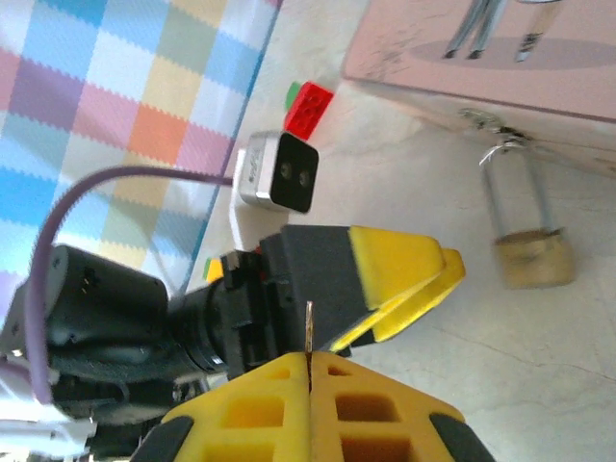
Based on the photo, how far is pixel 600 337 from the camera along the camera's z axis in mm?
171

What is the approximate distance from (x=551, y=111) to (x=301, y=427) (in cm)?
13.0

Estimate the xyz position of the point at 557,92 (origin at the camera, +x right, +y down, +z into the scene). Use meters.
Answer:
(0.086, -0.047, 0.127)

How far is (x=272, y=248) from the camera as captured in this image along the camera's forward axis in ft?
0.582

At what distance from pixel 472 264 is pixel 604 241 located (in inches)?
2.74

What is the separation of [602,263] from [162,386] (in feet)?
0.846

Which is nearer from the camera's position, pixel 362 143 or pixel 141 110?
pixel 362 143

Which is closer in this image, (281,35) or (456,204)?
(456,204)

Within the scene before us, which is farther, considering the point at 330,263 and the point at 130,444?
the point at 130,444

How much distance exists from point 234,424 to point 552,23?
0.540ft

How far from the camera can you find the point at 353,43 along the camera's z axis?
0.814 feet

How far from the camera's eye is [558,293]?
0.190 m

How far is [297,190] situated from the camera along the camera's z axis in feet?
0.732

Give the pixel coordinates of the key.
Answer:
(309, 332)

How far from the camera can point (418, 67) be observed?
19.1cm

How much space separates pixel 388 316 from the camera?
0.197m

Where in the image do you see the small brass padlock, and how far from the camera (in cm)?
(532,260), 18.7 cm

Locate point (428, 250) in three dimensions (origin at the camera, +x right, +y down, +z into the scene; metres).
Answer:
(0.052, 0.008, 0.155)

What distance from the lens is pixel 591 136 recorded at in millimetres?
125
